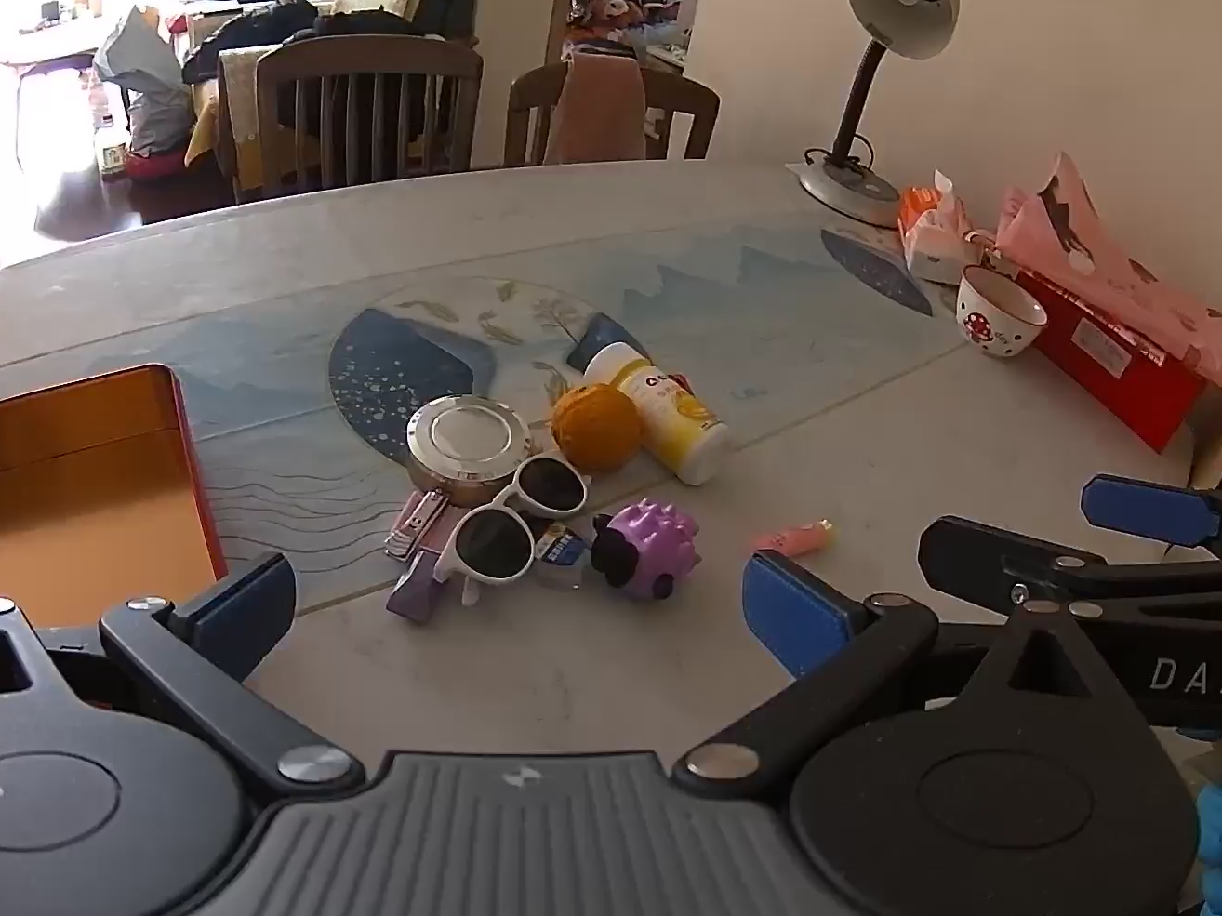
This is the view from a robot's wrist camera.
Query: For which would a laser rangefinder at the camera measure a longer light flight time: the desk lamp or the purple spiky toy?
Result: the desk lamp
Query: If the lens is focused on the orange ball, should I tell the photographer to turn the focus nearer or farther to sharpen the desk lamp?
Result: farther
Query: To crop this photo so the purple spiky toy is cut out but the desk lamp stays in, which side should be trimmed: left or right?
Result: left
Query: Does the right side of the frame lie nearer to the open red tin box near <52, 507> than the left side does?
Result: no
